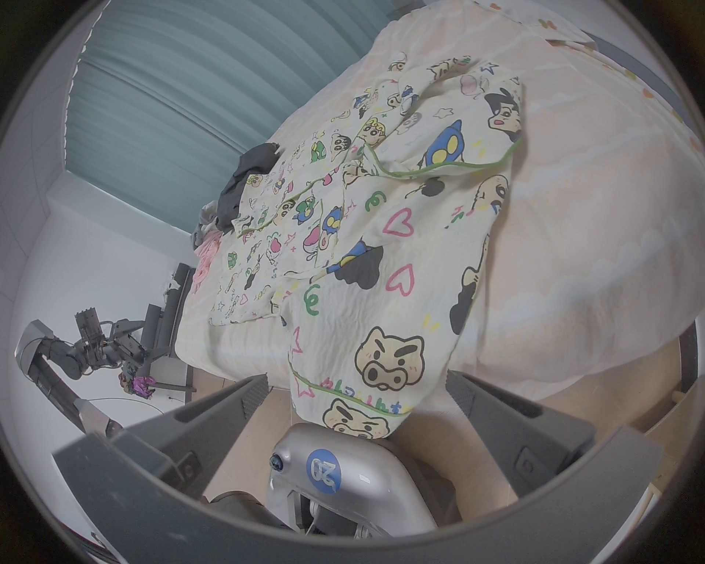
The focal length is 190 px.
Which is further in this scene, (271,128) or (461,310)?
(271,128)

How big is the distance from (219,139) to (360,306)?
79.07 inches

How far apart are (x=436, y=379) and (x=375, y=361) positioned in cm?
3.9

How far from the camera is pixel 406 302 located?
113 millimetres

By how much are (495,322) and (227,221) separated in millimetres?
664

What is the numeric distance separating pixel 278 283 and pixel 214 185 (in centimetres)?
221.9

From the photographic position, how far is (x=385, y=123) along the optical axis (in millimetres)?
194

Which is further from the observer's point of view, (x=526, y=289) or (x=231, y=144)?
(x=231, y=144)

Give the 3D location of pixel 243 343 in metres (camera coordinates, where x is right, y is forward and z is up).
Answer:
(-0.163, 0.255, -0.092)

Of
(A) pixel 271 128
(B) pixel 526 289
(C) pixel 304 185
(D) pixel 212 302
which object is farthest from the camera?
(A) pixel 271 128

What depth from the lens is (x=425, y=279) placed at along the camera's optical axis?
10.8 cm

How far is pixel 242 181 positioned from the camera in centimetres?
49.3

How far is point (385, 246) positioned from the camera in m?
0.124

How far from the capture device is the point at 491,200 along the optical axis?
0.307 feet

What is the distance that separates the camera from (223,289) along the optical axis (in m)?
0.390

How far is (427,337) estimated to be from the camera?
0.103 m

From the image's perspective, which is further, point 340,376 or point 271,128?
point 271,128

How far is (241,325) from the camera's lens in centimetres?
26.7

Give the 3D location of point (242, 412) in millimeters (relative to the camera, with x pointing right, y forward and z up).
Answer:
(-47, 64, -56)

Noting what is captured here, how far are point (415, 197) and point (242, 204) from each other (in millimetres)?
532

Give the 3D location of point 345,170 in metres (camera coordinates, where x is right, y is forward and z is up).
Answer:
(-0.007, 0.192, 0.123)

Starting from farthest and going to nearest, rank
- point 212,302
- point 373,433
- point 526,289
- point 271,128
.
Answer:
point 271,128
point 212,302
point 373,433
point 526,289

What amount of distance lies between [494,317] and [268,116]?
185.6 centimetres
